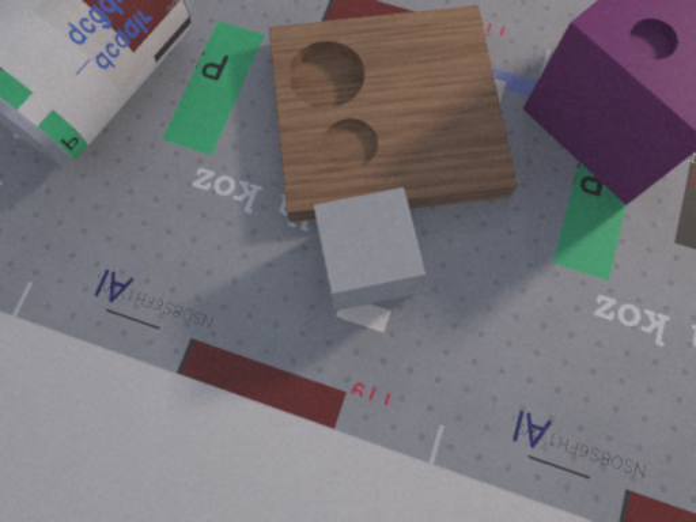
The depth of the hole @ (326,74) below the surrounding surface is 11 mm.
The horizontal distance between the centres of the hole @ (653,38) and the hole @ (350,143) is 139 mm.
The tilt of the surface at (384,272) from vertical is 90 deg.
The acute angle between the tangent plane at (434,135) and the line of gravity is 90 deg.
